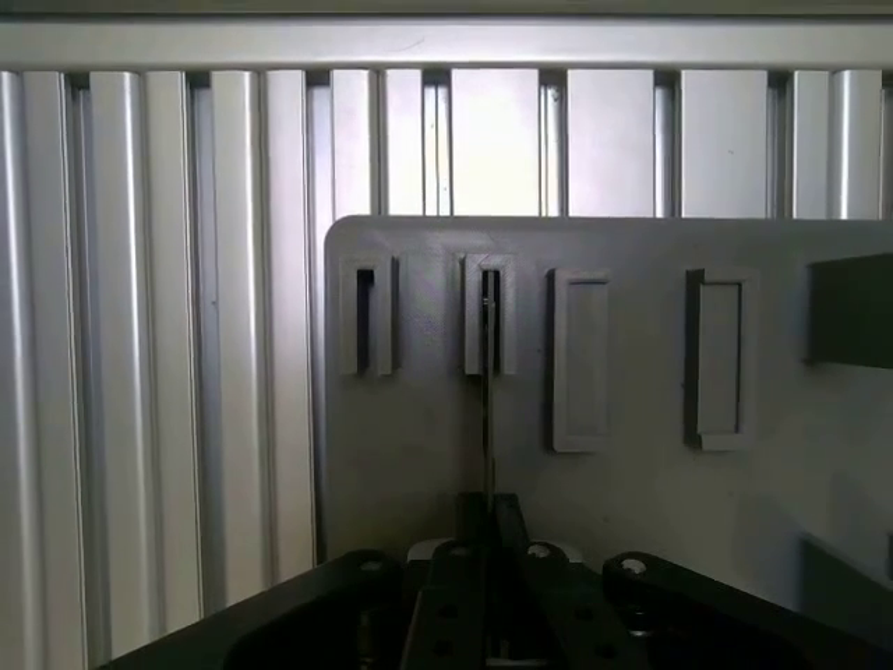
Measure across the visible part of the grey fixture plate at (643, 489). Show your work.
True size ≈ 18.4 cm
Edges: (327, 399), (866, 404)
Apparent size = √((866 - 327)² + (404 - 399)²) = 539 px
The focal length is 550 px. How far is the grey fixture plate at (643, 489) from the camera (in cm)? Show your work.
Depth = focal length · true size / apparent size = 550 · 18.4 / 539 = 18.8 cm
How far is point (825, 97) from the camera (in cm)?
18.9
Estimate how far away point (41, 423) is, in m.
0.18
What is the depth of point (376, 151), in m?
0.18
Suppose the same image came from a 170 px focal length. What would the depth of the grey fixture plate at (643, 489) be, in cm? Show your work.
Depth = focal length · true size / apparent size = 170 · 18.4 / 539 = 5.8 cm
